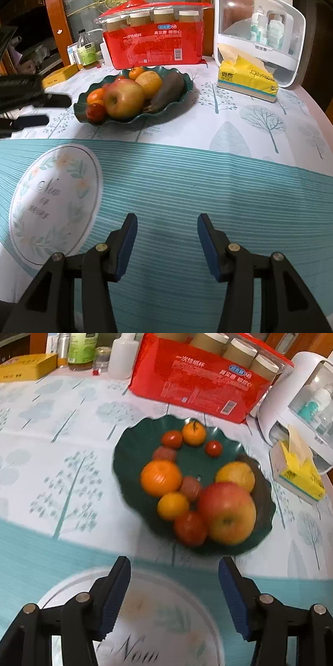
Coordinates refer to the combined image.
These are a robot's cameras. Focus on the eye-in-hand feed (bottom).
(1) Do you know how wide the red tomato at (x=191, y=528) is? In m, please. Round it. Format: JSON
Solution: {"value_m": 0.03}
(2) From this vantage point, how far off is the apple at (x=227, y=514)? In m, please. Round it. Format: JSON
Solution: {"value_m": 0.19}
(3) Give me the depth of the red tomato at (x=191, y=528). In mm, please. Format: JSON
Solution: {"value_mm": 184}
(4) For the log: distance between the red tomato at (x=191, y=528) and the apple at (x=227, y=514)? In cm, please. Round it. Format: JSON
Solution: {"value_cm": 4}
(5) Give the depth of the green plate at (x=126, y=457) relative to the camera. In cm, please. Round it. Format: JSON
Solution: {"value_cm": 23}
